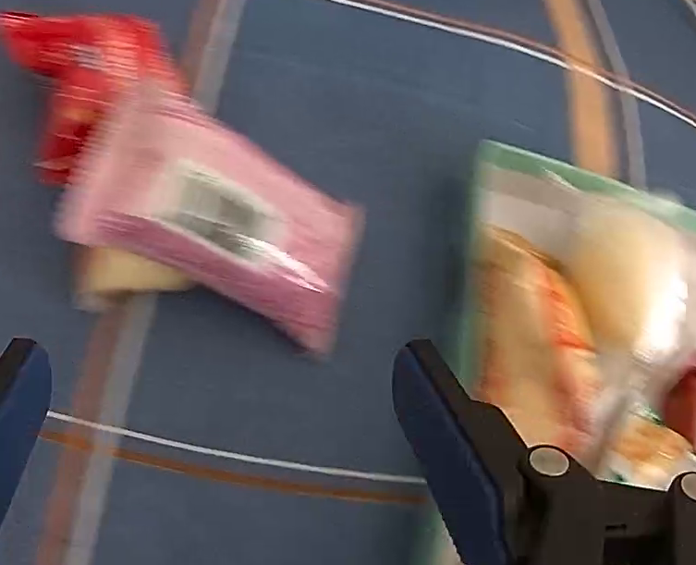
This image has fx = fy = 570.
The spot at 627,170 is at a depth of 11 inches.
The spot at 347,468 is at a depth of 8 inches.
The spot at 206,202 is at a depth of 6 inches.
The spot at 173,331 is at a depth of 8 inches.
The spot at 116,75 is at a depth of 7 inches.
The spot at 534,180 is at a depth of 10 inches.
The image puts the spot at 165,251 at a depth of 6 inches.
The Euclidean distance from the spot at 206,202 to the spot at 116,75 measures 3 inches.
